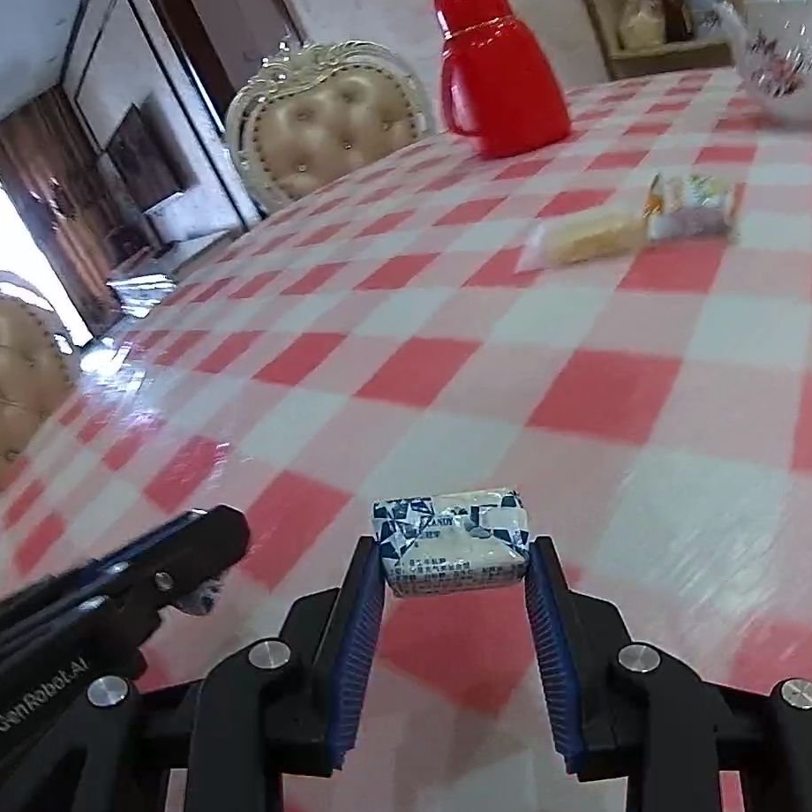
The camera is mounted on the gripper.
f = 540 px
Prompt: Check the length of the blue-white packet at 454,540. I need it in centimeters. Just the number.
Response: 3.4

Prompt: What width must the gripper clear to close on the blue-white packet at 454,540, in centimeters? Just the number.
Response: 2.3

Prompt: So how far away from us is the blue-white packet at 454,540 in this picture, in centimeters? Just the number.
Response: 12.1

